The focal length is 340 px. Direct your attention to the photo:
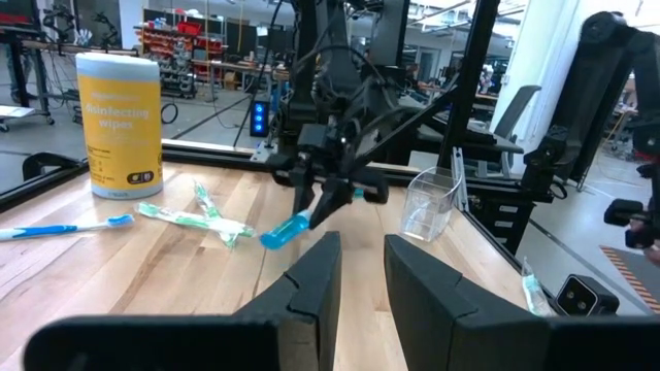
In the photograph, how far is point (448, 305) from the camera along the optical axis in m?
0.062

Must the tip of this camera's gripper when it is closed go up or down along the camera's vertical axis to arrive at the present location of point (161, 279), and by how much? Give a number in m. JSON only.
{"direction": "down", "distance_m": 0.071}

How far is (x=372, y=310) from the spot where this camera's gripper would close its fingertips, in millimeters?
231

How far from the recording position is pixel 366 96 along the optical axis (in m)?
0.437

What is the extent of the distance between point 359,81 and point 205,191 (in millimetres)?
282

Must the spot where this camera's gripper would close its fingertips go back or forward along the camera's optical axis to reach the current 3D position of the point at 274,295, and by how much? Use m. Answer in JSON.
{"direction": "back", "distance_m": 0.043}

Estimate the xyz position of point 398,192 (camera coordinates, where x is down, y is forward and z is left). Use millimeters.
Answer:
(7, 658, -129)

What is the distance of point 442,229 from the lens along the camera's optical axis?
20.46 inches

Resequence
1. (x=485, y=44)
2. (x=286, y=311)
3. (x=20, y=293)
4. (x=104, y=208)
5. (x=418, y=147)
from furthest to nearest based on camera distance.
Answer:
(x=418, y=147), (x=485, y=44), (x=104, y=208), (x=20, y=293), (x=286, y=311)

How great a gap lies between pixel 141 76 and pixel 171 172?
0.188 metres

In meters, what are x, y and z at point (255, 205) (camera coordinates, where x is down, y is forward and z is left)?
(0.025, 0.486, 0.113)

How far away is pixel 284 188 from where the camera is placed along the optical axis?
0.557 meters

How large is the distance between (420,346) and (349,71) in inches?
17.01

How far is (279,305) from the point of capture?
0.062 m

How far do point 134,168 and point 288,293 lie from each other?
483 millimetres

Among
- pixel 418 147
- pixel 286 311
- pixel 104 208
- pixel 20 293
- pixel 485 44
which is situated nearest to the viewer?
pixel 286 311

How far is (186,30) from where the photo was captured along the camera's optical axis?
4.033m

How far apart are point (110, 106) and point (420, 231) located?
451 millimetres

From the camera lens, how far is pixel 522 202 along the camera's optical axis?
0.802 meters

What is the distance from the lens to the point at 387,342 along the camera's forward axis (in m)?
0.284

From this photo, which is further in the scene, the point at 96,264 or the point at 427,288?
the point at 96,264

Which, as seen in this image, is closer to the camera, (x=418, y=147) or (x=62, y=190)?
(x=62, y=190)

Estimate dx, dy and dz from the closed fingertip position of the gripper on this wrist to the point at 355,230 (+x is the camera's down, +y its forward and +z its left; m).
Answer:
(0.039, 0.353, -0.021)

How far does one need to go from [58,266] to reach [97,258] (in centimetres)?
3.3

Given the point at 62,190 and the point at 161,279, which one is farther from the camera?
the point at 62,190

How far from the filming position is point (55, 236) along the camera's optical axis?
1.218 feet

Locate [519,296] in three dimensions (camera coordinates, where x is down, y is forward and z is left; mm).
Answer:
(126, 388, -218)
